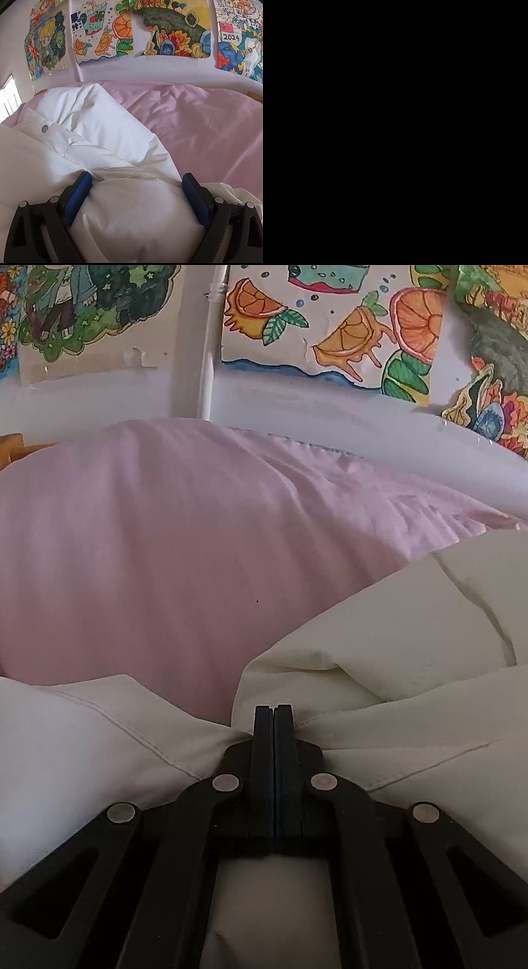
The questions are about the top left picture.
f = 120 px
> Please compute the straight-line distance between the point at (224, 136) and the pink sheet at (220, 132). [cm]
1.1 centimetres.
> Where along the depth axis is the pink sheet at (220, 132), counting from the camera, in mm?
163 millimetres.
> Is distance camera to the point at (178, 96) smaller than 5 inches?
No.
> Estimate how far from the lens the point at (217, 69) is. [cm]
30.7 centimetres.
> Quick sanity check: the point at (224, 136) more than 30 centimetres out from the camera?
No.
